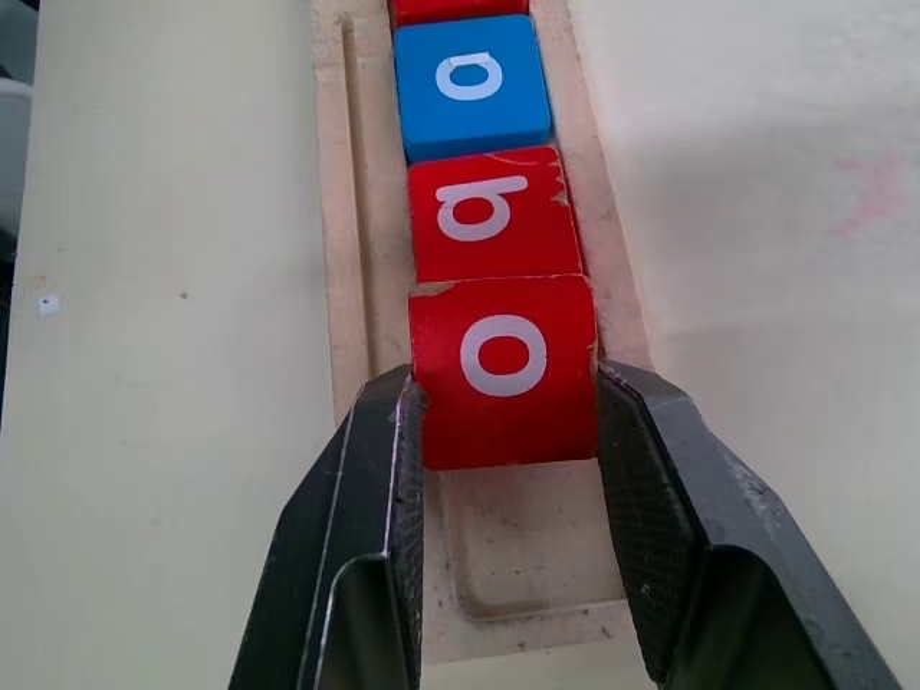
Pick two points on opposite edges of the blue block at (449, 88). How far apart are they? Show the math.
Real span ≈ 3.1 cm
Endpoints: (398, 96), (542, 75)
Apparent span = √((542 − 398)² + (96 − 75)²) = 146 px
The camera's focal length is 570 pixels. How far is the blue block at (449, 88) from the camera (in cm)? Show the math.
Distance from the camera = focal length × real span ÷ apparent span = 570 × 3.1 ÷ 146 = 12.1 cm
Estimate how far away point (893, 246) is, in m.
0.117
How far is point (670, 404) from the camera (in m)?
0.077
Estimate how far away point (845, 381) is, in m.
0.108
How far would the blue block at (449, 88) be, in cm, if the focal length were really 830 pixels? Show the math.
Distance from the camera = focal length × real span ÷ apparent span = 830 × 3.1 ÷ 146 = 17.6 cm
